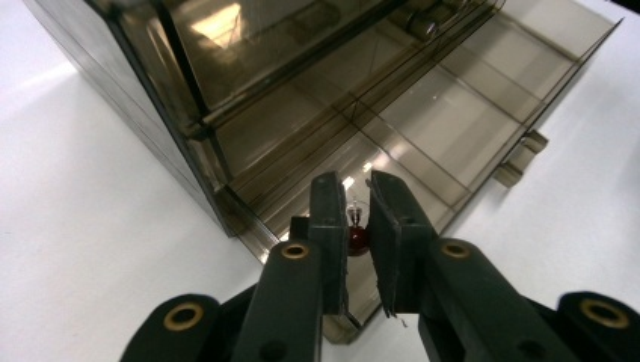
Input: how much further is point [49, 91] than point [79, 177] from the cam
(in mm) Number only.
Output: 23
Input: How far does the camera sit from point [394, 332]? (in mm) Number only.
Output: 125
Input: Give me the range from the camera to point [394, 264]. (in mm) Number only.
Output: 77
